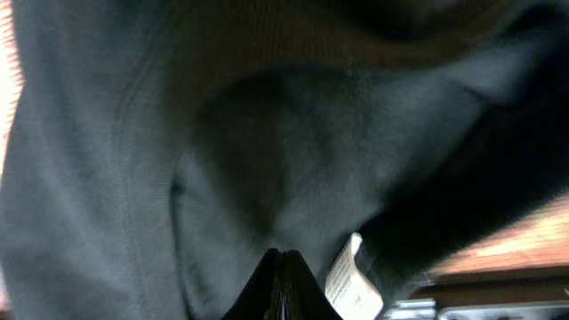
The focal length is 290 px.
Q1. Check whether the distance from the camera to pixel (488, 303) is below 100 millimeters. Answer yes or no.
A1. no

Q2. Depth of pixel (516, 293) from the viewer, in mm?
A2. It's roughly 193 millimeters from the lens.

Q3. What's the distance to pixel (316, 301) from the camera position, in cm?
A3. Depth: 6.0 centimeters.

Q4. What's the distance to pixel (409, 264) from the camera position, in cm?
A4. 13.5 centimeters, roughly.

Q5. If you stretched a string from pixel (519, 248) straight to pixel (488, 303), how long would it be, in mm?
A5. Roughly 47 millimeters.

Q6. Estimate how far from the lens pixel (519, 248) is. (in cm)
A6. Close to 19.3 centimeters.

